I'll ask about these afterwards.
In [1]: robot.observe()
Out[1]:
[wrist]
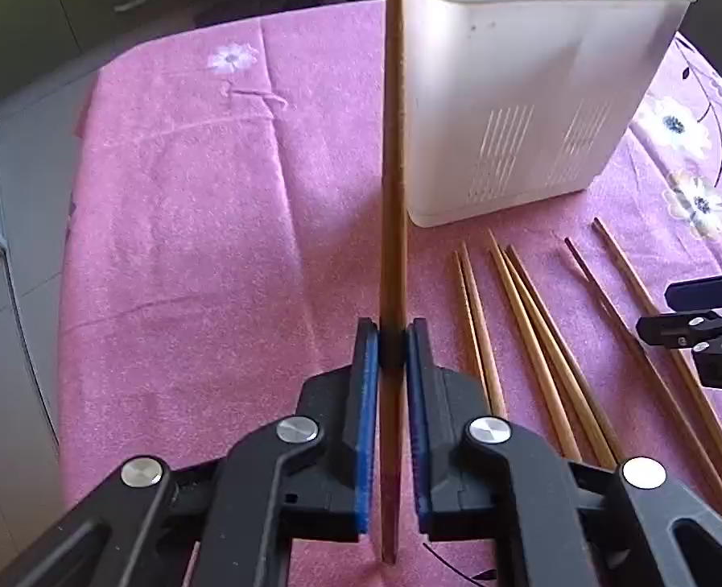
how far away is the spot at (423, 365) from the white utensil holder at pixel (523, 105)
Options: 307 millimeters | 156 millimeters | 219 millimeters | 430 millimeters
156 millimeters

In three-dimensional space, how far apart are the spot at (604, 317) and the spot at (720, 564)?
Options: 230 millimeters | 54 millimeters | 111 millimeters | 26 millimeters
230 millimeters

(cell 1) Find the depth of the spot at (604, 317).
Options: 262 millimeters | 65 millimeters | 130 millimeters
262 millimeters

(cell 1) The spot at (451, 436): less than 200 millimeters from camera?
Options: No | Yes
Yes

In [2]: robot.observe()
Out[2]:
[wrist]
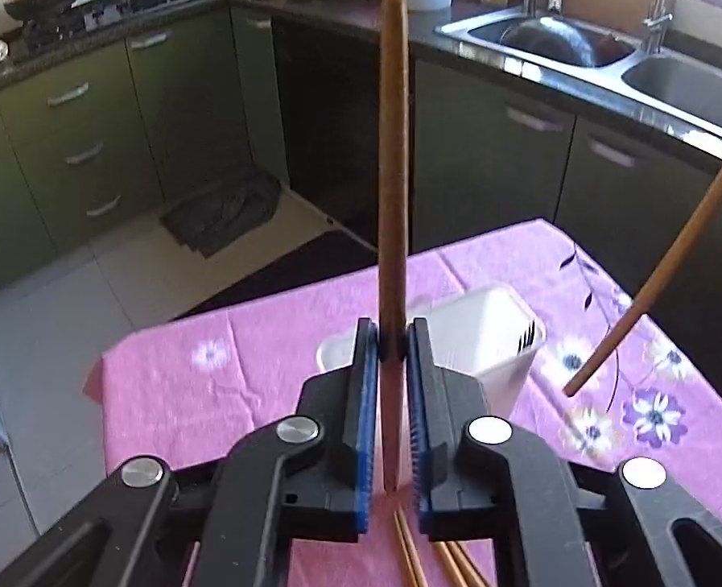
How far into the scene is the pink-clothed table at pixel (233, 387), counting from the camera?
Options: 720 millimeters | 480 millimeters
480 millimeters

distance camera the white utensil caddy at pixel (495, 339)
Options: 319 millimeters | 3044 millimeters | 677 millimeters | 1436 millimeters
319 millimeters

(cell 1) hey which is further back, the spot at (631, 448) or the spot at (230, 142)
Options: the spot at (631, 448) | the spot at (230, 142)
the spot at (230, 142)

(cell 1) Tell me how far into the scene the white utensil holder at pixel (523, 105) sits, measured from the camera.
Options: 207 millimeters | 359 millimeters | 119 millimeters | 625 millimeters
207 millimeters

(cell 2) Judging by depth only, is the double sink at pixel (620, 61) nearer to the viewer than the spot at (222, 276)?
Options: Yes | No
Yes

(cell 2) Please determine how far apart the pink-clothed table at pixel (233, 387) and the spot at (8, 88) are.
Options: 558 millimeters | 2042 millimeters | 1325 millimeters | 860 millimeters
1325 millimeters

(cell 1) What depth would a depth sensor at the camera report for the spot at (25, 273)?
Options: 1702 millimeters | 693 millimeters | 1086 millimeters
1086 millimeters

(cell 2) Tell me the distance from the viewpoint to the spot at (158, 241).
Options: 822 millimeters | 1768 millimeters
1768 millimeters

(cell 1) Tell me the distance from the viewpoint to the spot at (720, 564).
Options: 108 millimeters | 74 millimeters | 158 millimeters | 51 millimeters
51 millimeters

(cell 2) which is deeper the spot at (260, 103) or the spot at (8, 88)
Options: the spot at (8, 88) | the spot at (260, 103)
the spot at (260, 103)

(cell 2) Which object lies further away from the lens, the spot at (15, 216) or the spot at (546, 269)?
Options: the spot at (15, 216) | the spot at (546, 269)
the spot at (15, 216)

